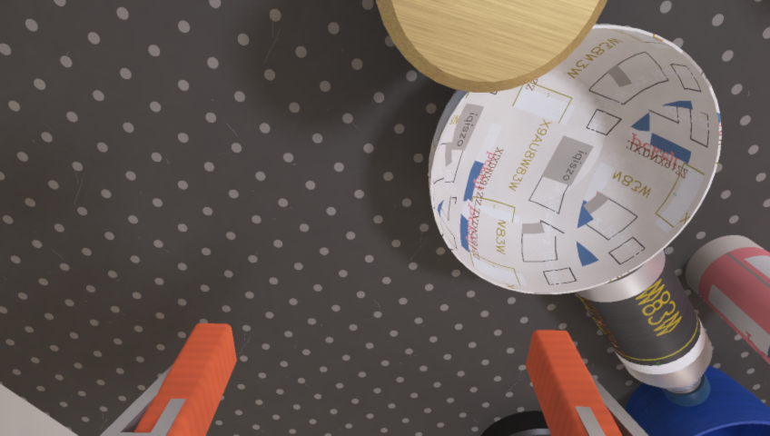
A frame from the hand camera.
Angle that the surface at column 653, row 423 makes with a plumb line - 7 degrees
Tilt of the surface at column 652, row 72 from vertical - 23 degrees
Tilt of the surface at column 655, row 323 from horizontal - 0 degrees
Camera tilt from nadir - 28 degrees
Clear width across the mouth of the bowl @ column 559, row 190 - 13.2 cm
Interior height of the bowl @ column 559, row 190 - 5.6 cm
